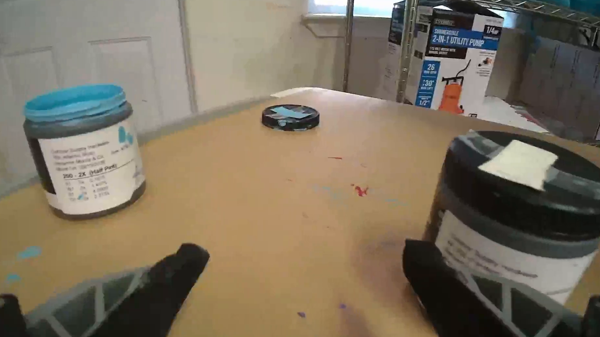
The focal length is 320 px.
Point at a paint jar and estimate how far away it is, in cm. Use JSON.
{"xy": [79, 129], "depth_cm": 17.5}
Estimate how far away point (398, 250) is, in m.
0.192
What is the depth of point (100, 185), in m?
0.196
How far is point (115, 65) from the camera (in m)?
1.042
